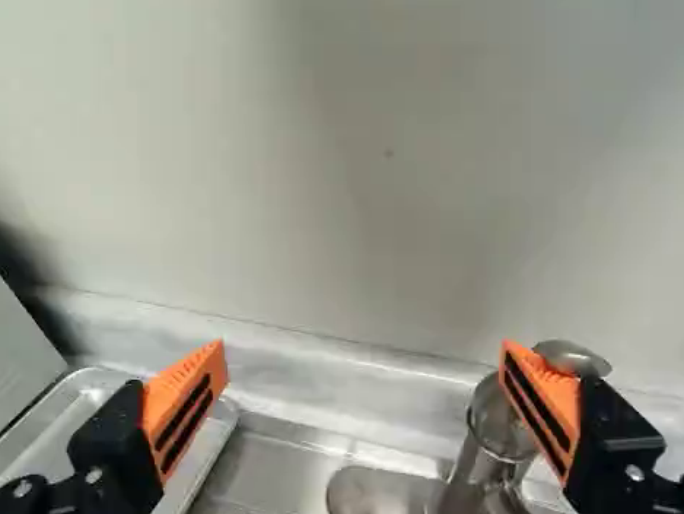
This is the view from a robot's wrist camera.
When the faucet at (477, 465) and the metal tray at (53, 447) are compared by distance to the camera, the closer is the faucet.
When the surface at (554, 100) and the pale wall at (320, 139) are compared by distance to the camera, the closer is the surface at (554, 100).
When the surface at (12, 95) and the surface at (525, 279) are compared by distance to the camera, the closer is the surface at (525, 279).
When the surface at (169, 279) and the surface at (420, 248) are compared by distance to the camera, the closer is the surface at (420, 248).
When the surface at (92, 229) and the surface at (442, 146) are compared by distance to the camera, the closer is the surface at (442, 146).
